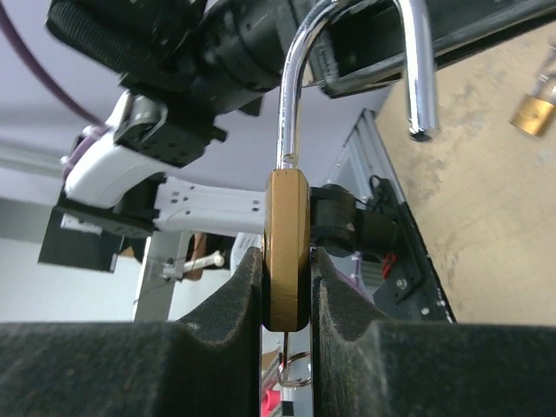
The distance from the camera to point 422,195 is 0.515m.
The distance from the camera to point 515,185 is 0.367m.
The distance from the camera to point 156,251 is 1.289m.
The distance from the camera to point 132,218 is 0.481m.
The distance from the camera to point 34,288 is 2.623m.
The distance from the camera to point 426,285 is 0.466m.
